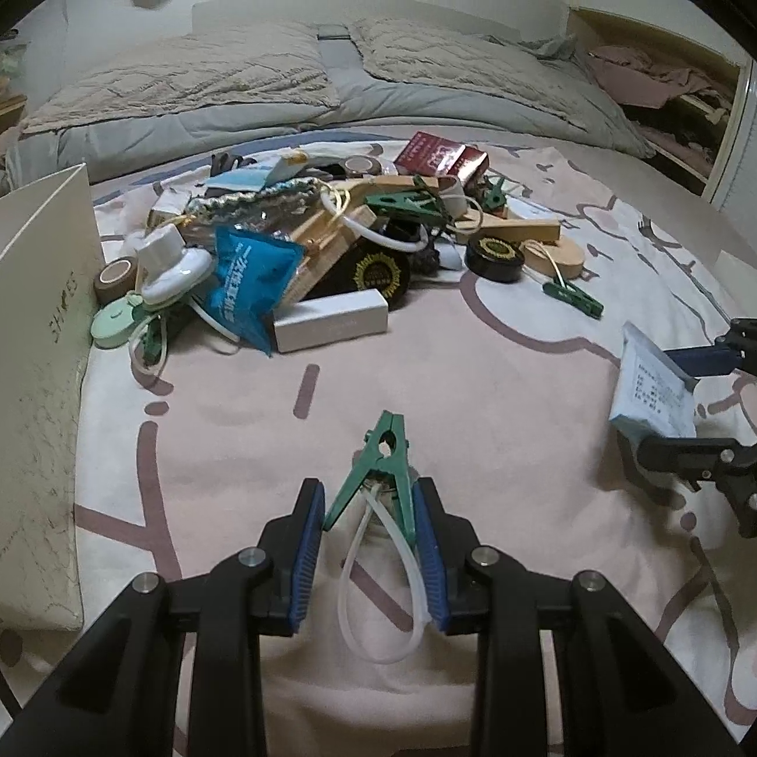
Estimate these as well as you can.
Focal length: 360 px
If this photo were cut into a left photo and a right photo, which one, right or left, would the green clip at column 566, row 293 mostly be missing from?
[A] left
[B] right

[A] left

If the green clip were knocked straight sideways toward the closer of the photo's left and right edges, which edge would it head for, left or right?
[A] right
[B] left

[A] right

